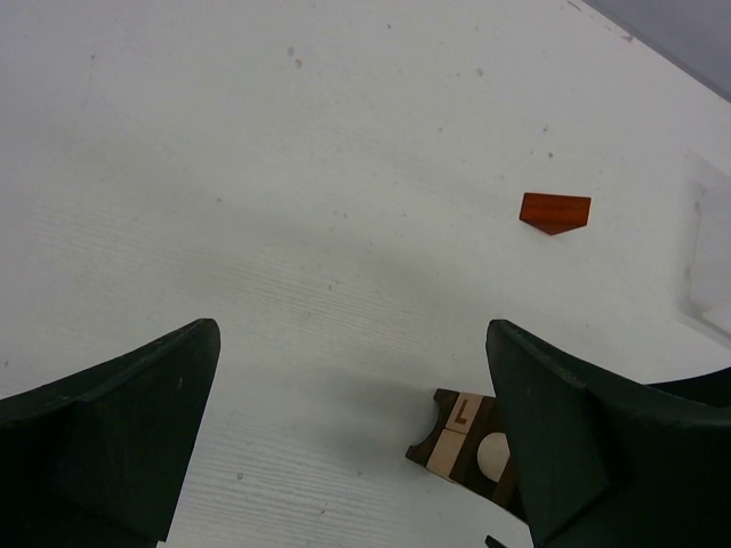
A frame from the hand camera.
Query: From where this photo was taken, how far away is the loose reddish-brown block?
A. 41.8 centimeters
B. 71.6 centimeters
Result: A
Query: Quick one: lateral offset from the jaws to the loose reddish-brown block?
A. right by 18.1 centimeters
B. left by 18.1 centimeters
Result: A
